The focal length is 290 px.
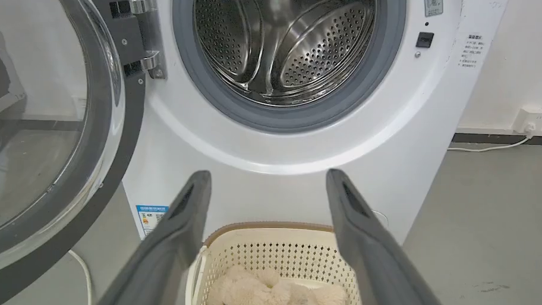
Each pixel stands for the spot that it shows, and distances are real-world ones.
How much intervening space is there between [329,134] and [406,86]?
0.15 meters

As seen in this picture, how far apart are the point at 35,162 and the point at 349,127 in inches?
17.91

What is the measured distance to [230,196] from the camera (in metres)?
0.58

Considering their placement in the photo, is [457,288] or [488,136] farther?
[488,136]

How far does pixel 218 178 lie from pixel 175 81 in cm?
19.0

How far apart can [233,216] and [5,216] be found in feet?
1.22

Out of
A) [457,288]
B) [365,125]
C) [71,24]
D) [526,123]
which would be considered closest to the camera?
[71,24]

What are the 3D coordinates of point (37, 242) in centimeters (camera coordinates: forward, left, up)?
(26.2, 21.7, -8.4)

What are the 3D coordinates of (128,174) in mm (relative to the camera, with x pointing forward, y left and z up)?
(552, 272, -43)

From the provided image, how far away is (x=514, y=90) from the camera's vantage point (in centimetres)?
102.0

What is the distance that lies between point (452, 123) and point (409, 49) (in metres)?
0.15

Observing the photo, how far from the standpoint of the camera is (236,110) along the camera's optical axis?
504 millimetres

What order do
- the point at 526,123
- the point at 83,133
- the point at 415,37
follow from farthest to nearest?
the point at 526,123 > the point at 415,37 > the point at 83,133

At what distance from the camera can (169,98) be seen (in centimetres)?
48.9

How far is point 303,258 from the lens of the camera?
0.58 meters

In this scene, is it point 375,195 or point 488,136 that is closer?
point 375,195

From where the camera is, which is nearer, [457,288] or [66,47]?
[66,47]

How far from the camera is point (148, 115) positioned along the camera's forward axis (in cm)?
48.8

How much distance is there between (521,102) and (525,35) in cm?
25.6

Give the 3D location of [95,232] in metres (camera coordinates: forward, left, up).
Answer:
(0.716, 0.440, -0.200)

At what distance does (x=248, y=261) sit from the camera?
578 millimetres

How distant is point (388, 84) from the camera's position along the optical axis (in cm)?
47.4

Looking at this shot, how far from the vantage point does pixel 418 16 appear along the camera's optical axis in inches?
16.46
